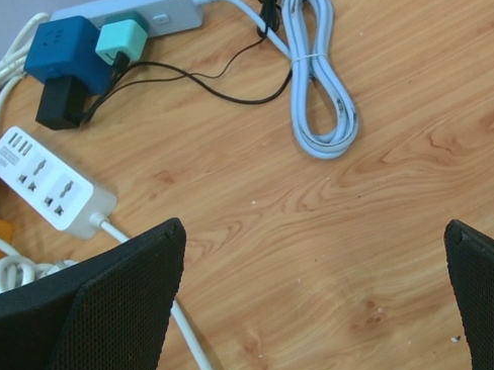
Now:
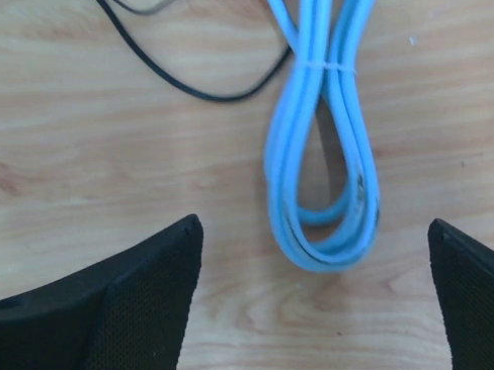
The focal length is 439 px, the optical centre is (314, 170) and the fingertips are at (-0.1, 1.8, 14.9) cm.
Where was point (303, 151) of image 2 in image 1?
[306, 101]
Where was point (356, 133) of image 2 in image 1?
[331, 81]
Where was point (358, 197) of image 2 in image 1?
[340, 109]
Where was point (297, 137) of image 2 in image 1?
[301, 95]
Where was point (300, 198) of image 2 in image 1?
[311, 126]
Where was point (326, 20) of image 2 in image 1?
[301, 36]
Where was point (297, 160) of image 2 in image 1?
[303, 106]
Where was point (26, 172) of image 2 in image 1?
[177, 170]
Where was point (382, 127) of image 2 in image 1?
[353, 82]
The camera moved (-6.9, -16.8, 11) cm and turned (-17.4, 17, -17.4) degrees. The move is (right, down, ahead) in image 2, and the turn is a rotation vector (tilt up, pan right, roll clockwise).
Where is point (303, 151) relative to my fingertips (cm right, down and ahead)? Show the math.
Match in image 1: (306, 101)
Lens distortion: small
With the camera's turn undone = (306, 101) rotated by (17.4, -17, 17.4) degrees = (212, -74)
Parallax in y = -74 - 151 = -225 px
Pixels from centre = -74 - 170 = -244 px
Depth = (focal length * move down - pixels from centre * move ahead) / parallax = (439 * (-16.8) - (-244) * 11) / (-225) = (-7375.2 - (-2684)) / (-225) = -4691.2 / (-225) = 20.8 cm
Right of the camera = (x - centre x) * depth / focal length = (303 - 314) * 20.8 / 439 = -0.5 cm
Down from the camera = (y - centre y) * depth / focal length = (151 - 170) * 20.8 / 439 = -0.9 cm
Offset = (right, down, depth) - fingertips = (-0.5, -0.9, 20.8) - (-0.1, 1.8, 14.9) = (-0.4, -2.7, 5.9) cm
If I closed now, would that point be between the fingertips? no
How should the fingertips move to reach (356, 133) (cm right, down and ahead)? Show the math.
Match in image 1: (331, 81)
Lens distortion: small
With the camera's turn undone = (331, 81) rotated by (17.4, -17, 17.4) degrees = (246, -85)
Parallax in y = -85 - 133 = -218 px
Pixels from centre = -85 - 170 = -255 px
Depth = (focal length * move down - pixels from centre * move ahead) / parallax = (439 * (-16.8) - (-255) * 11) / (-218) = (-7375.2 - (-2805)) / (-218) = -4570.2 / (-218) = 21.0 cm
Right of the camera = (x - centre x) * depth / focal length = (356 - 314) * 21.0 / 439 = 2.0 cm
Down from the camera = (y - centre y) * depth / focal length = (133 - 170) * 21.0 / 439 = -1.8 cm
Offset = (right, down, depth) - fingertips = (2.0, -1.8, 21.0) - (-0.1, 1.8, 14.9) = (2.1, -3.6, 6.1) cm
If I closed now, would that point be between the fingertips? no
